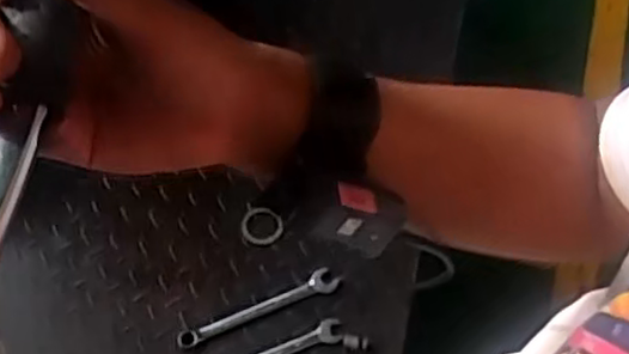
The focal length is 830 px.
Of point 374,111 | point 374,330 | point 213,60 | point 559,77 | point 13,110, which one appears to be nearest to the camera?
point 13,110

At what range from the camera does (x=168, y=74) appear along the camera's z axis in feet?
1.125

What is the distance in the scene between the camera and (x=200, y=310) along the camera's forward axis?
923mm

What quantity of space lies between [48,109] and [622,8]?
73.95 inches

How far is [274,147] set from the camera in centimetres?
39.4

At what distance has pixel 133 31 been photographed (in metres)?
0.324

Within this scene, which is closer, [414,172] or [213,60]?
[213,60]

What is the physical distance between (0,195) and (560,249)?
0.316m

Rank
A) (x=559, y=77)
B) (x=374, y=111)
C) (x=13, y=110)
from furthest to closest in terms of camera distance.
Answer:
(x=559, y=77) > (x=374, y=111) > (x=13, y=110)

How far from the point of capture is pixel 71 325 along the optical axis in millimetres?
917

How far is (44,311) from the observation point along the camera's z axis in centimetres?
91.2

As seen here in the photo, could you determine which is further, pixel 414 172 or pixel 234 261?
pixel 234 261

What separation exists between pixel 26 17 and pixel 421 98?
0.208 metres

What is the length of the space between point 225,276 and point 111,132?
24.14 inches

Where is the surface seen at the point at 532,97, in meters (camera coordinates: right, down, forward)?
(0.125, -0.045, 0.476)

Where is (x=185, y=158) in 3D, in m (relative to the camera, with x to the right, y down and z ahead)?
(-0.059, -0.009, 0.378)

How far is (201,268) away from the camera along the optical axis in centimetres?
97.3

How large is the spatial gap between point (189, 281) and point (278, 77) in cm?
61.9

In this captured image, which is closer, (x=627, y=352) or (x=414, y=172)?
(x=627, y=352)

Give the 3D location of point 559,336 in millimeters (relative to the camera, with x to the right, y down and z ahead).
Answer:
(161, 105, 547)

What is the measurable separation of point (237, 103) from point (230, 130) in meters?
0.014

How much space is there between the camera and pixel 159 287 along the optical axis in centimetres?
95.9

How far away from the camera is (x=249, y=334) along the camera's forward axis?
0.934 m
